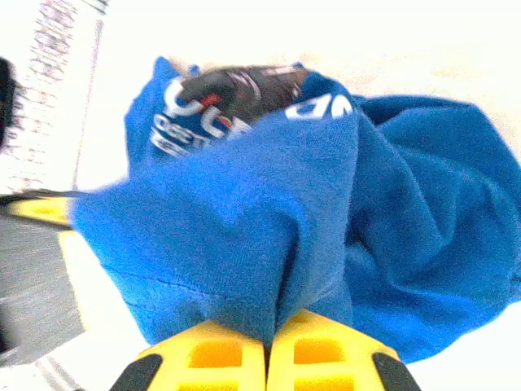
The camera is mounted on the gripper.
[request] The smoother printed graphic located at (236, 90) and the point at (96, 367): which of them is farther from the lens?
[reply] the point at (96, 367)
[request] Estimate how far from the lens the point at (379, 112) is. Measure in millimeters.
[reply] around 226 millimeters
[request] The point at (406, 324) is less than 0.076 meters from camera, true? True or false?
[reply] false
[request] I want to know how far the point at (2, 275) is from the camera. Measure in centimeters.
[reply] around 10.8 centimeters
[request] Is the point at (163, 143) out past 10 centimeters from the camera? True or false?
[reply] true
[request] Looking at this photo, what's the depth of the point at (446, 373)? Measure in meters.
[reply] around 0.195 meters
